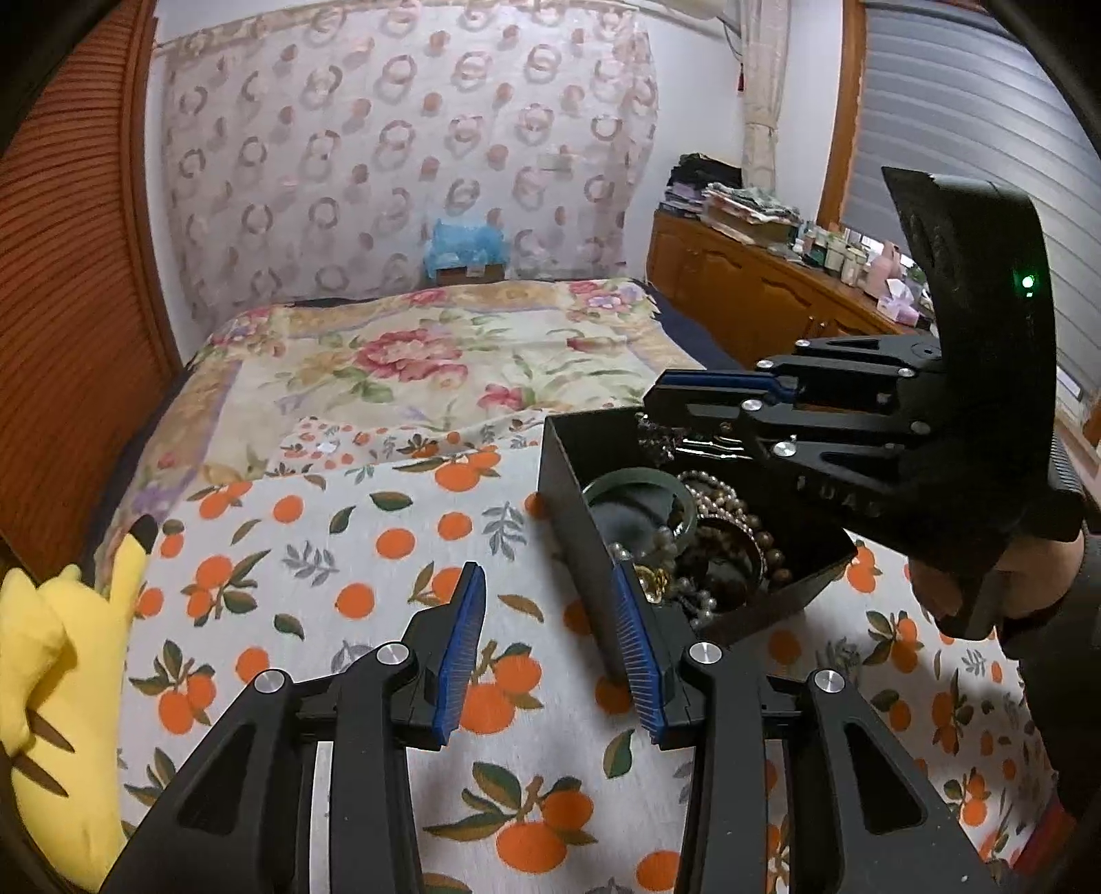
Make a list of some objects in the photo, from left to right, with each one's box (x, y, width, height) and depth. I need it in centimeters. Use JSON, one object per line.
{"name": "floral bedspread", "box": [96, 279, 602, 306], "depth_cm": 91.4}
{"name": "blue plastic bag", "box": [424, 220, 85, 61], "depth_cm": 169.5}
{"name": "green jade bangle", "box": [582, 467, 116, 97], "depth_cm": 20.2}
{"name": "wooden cabinet", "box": [648, 212, 263, 155], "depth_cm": 146.5}
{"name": "stack of papers", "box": [659, 181, 45, 38], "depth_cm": 174.1}

